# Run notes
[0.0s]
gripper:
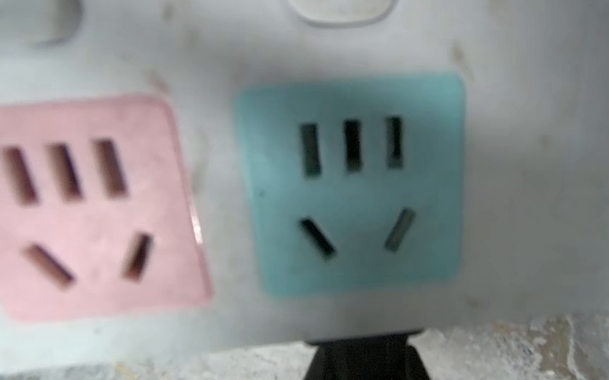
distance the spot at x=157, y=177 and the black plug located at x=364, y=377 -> 0.056 metres
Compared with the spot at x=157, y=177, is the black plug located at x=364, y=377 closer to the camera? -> Nope
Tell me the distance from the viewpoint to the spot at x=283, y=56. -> 0.054 metres
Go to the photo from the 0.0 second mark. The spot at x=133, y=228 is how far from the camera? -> 0.064 metres
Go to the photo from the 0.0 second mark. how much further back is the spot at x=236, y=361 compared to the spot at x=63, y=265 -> 0.044 metres
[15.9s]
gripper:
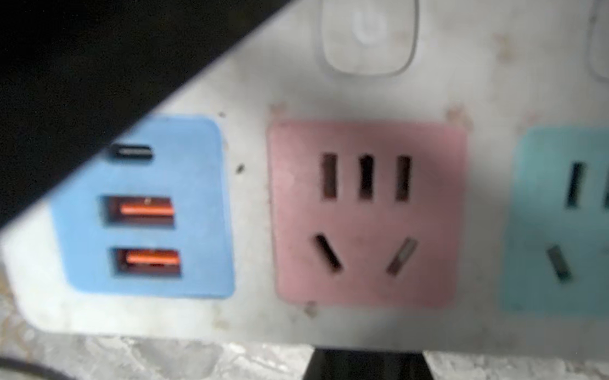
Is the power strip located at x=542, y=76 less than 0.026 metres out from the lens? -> Nope
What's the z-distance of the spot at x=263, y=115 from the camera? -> 0.064 metres
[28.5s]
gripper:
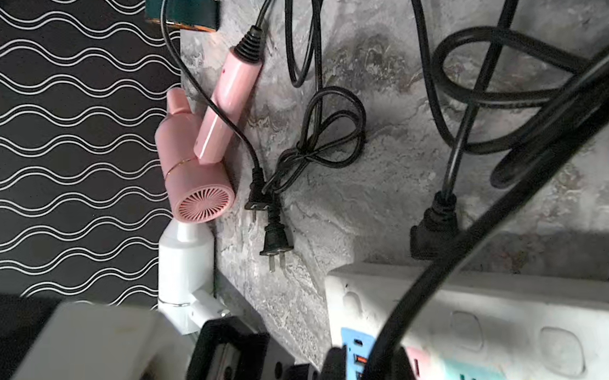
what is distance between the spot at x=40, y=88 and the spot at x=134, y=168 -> 0.159 metres
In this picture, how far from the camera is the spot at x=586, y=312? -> 0.118 metres
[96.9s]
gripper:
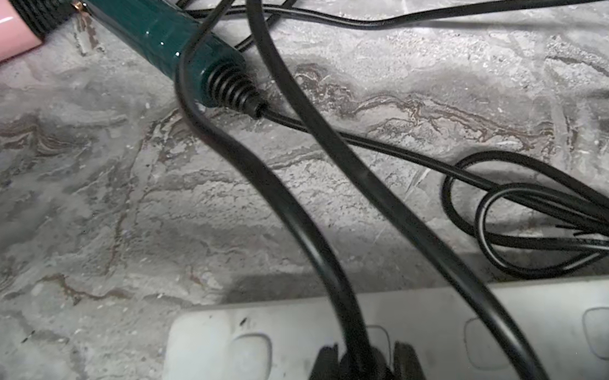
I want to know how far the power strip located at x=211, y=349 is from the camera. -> 0.140 metres
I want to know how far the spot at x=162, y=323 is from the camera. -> 0.179 metres
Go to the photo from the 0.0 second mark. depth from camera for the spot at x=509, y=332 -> 0.105 metres
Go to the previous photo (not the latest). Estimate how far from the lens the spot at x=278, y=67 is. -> 0.349 metres
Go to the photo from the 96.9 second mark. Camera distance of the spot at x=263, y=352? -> 0.136 metres
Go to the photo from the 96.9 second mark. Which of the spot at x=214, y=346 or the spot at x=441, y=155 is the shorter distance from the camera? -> The spot at x=214, y=346
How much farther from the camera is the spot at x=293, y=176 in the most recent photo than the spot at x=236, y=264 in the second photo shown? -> 0.126 metres
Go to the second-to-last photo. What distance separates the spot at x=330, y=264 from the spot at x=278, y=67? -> 0.175 metres
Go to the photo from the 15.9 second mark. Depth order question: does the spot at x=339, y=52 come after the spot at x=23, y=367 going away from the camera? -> Nope
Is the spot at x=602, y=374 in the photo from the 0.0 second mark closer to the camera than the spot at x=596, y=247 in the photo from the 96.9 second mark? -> Yep
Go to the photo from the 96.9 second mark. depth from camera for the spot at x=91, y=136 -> 0.229 metres
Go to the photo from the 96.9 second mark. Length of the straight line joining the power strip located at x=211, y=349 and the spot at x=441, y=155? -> 0.131 metres
